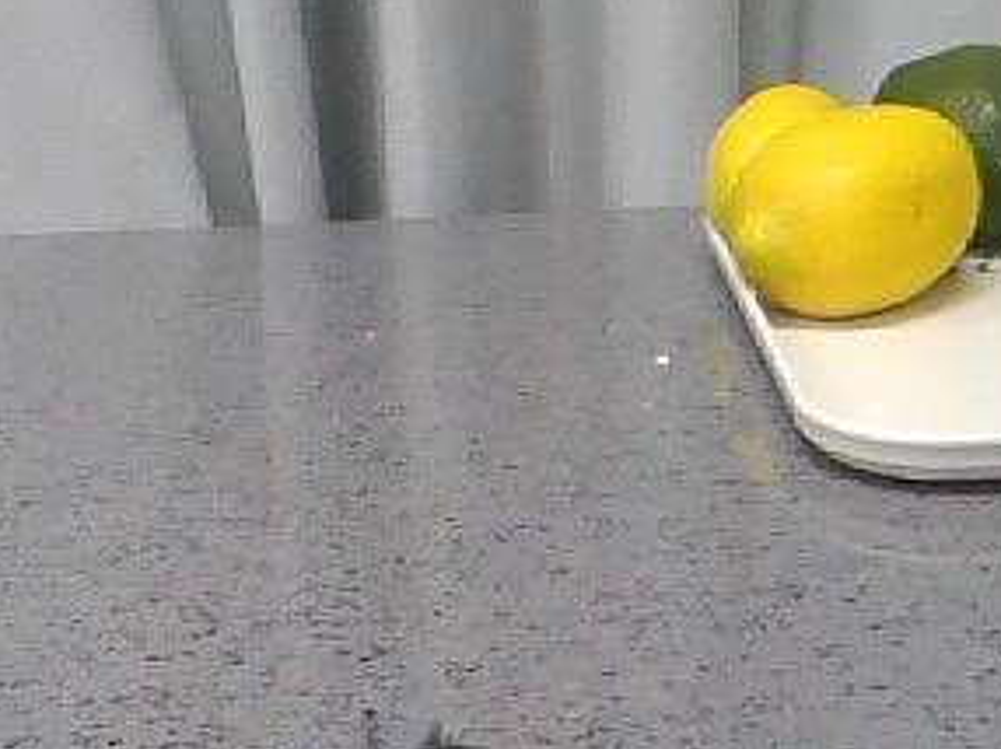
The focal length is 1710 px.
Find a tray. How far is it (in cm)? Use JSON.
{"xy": [995, 376], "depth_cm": 47.3}
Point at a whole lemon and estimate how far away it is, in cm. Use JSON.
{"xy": [855, 208], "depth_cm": 49.9}
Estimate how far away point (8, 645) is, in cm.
36.6
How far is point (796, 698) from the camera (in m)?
0.321
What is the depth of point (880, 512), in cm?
39.8
